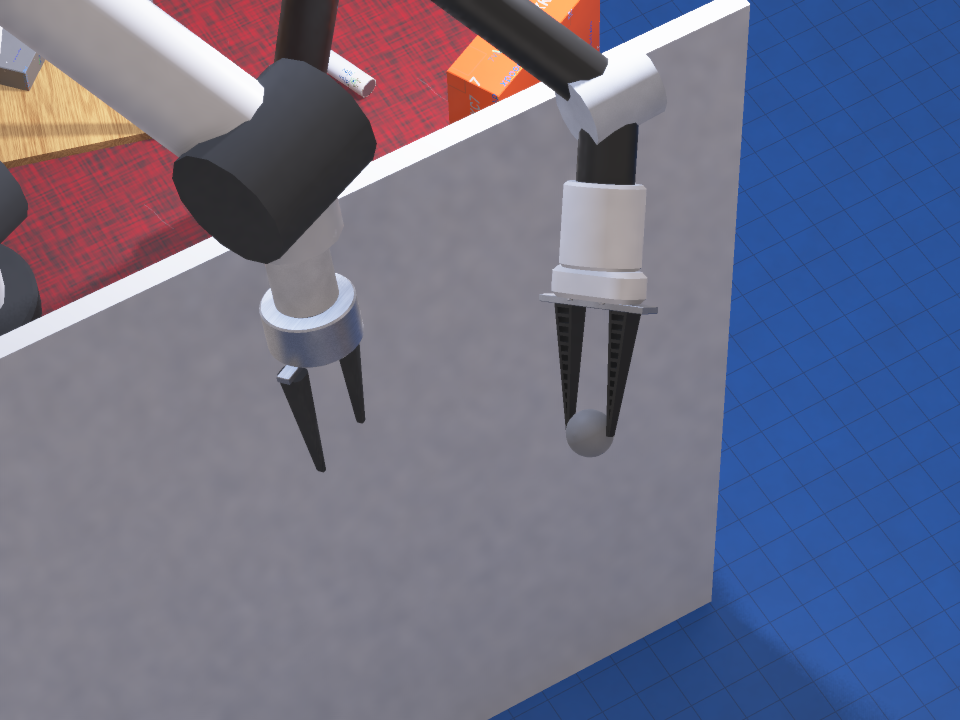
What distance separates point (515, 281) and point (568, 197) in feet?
1.154

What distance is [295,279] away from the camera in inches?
100.01

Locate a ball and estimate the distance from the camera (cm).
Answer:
(588, 433), 261.5 cm

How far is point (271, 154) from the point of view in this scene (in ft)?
8.006

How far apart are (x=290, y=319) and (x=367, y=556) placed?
0.644 m

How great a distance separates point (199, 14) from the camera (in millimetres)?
3211

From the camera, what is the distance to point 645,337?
3.143m

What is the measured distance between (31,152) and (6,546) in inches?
18.07

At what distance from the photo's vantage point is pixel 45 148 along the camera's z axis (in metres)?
3.104

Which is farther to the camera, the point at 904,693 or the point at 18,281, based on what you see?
the point at 904,693

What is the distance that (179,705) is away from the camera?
10.474 feet

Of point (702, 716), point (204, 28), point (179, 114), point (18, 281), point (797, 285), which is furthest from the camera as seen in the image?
point (797, 285)

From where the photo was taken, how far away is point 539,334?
3.034 m

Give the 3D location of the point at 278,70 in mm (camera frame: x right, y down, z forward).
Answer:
(-156, -225, 2491)

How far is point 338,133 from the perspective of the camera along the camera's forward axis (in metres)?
2.471

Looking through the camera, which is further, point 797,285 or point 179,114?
point 797,285

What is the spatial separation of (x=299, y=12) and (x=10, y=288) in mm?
461

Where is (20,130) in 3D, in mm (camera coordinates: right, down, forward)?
(-446, -223, 3118)
